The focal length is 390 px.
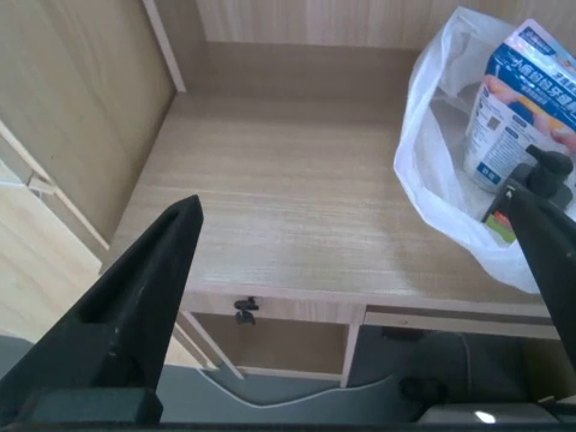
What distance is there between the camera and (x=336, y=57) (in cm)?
68.1

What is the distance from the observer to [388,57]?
67.4 centimetres

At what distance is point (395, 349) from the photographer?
1077 mm

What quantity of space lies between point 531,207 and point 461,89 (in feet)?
1.690

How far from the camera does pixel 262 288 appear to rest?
0.444 m

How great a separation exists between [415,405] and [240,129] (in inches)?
33.21

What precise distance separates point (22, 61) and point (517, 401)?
47.51 inches

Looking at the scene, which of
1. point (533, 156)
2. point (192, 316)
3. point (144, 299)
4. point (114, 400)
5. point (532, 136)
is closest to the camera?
point (114, 400)

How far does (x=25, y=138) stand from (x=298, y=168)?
0.981 feet

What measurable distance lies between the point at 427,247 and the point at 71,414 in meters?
0.437

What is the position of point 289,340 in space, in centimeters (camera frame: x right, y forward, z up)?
(0.8, 99.0, -31.3)

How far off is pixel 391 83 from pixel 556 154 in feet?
1.063

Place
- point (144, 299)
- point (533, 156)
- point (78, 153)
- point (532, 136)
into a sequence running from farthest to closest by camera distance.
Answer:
point (78, 153), point (532, 136), point (533, 156), point (144, 299)

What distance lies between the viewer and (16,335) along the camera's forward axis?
1.160m

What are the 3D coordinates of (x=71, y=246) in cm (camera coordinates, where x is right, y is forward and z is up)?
(-26.4, 50.4, -3.8)

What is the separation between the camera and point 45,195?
42.8 cm

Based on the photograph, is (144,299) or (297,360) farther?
(297,360)

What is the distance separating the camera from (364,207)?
0.493m

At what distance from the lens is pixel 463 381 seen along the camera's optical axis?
1017mm

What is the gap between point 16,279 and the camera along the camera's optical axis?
0.640 m

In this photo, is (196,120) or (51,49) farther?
(196,120)

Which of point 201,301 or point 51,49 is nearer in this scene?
point 51,49

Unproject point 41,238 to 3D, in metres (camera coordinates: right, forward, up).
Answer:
(-0.296, 0.499, -0.027)
